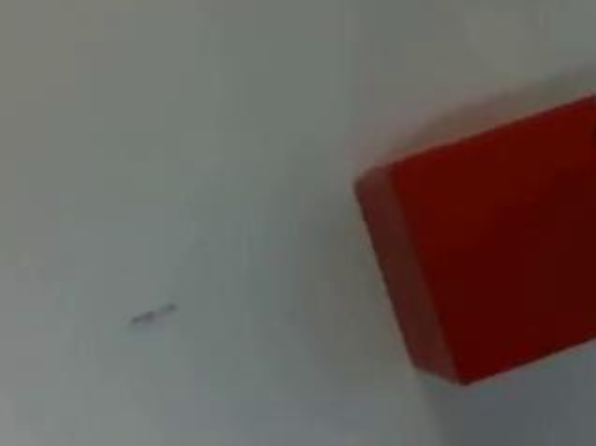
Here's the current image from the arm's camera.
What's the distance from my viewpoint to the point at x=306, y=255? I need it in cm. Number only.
28.0
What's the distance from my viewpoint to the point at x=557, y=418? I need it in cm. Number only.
28.5
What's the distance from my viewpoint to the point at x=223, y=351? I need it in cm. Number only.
27.6
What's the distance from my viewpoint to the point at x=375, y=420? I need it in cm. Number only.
28.0
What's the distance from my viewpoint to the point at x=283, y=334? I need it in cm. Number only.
27.8
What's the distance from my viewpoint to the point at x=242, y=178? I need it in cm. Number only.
27.9
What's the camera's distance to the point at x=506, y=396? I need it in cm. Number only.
28.4
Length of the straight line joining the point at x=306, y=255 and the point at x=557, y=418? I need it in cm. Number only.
7.6
